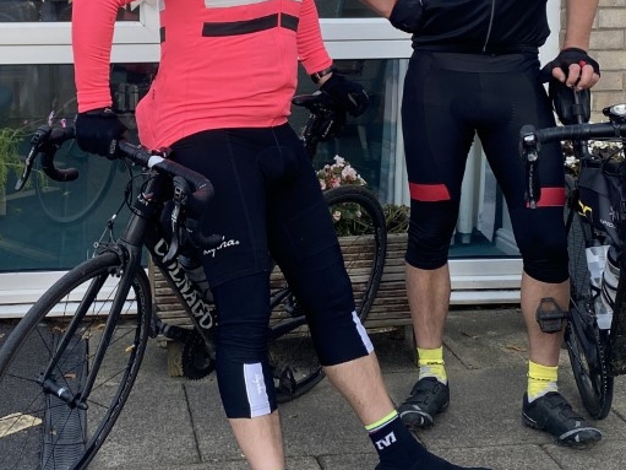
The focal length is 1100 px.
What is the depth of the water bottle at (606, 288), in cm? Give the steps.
Edge pixels: (611, 248), (603, 330)
Physical size ≈ 25.0 cm
Apparent size = √((611 − 603)² + (330 − 248)²) = 82 px
Depth = focal length × physical size ÷ apparent size = 1100 × 25.0 ÷ 82 = 335.4 cm
